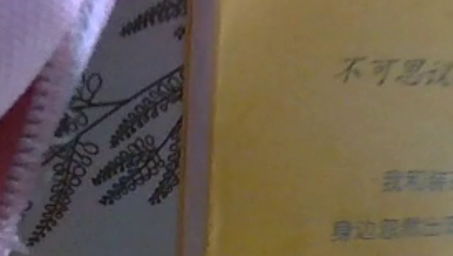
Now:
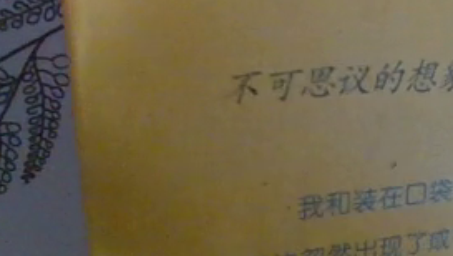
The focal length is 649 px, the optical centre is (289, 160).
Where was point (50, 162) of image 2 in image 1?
hidden
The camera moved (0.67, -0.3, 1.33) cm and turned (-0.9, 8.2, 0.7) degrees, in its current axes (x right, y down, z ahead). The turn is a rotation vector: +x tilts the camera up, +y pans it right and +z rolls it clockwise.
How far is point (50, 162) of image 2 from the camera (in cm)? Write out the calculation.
In image 1: hidden, so can't triangulate
Depth by eye ~ 8.6 cm
